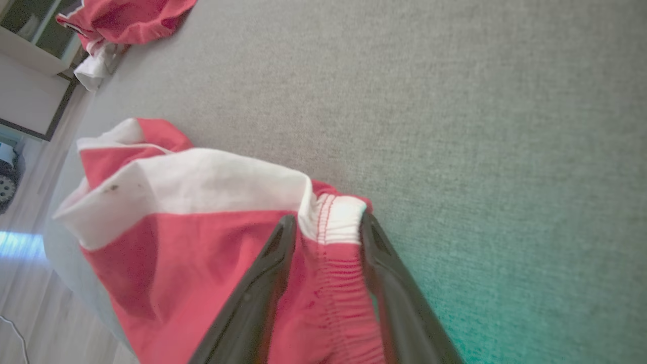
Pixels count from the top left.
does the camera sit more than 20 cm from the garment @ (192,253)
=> No
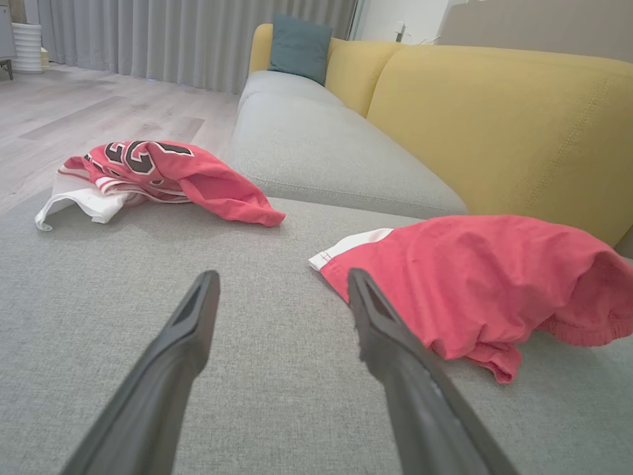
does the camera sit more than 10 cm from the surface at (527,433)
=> Yes
